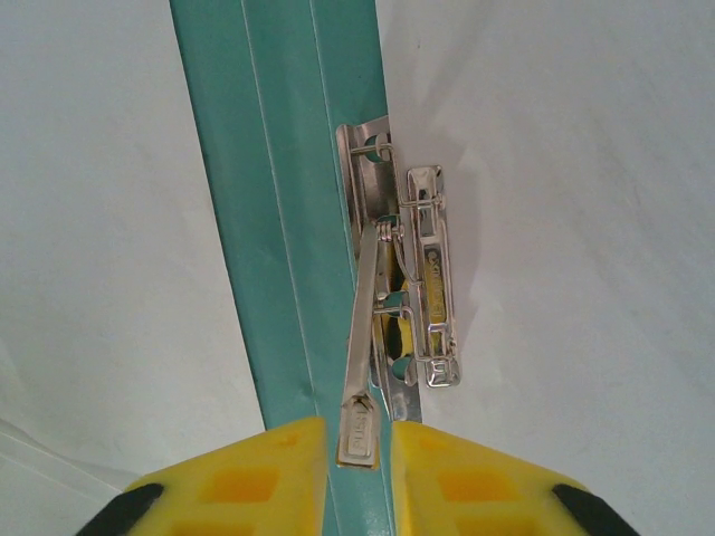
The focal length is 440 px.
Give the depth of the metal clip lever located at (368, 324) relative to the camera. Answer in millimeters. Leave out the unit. 108
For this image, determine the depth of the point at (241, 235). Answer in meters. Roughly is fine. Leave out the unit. 0.14
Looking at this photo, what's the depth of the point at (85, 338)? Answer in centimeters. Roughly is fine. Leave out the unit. 15
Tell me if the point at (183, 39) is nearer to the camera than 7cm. nope
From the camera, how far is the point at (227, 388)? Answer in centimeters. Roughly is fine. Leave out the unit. 15
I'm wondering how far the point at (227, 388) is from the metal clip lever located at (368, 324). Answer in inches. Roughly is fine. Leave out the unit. 3
